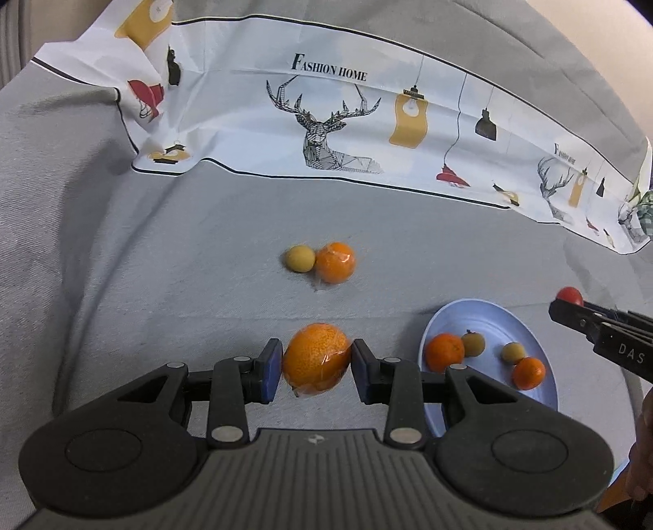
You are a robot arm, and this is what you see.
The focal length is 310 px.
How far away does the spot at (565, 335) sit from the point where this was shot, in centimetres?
around 34.4 cm
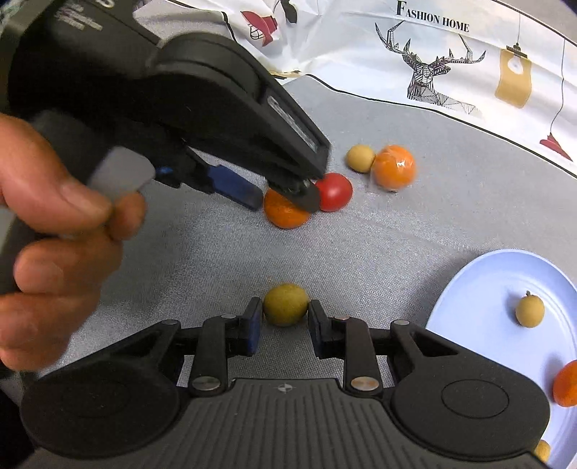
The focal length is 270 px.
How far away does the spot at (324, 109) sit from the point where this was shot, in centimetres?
around 30.1 cm
